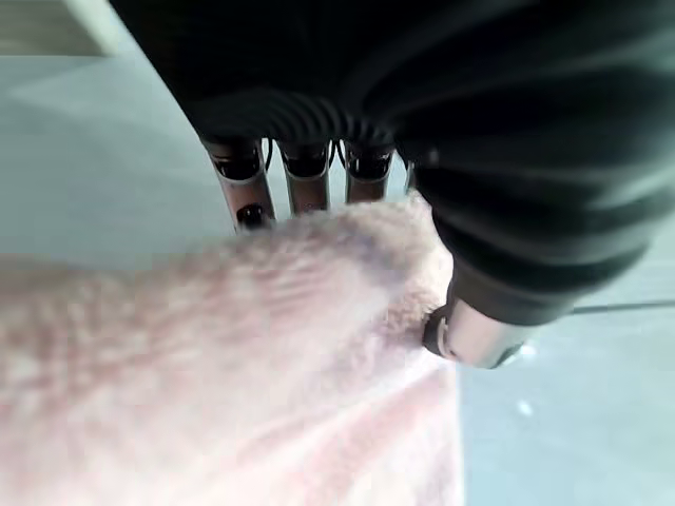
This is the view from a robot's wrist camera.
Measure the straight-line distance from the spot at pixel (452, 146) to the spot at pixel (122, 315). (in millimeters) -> I get 125 mm.
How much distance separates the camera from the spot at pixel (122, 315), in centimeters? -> The camera is 12.3 cm from the spot at pixel (122, 315).
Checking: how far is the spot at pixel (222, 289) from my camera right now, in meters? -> 0.135 m, roughly.
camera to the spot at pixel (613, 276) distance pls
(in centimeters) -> Its depth is about 7.0 cm.
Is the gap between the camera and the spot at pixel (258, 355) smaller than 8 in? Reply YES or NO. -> YES
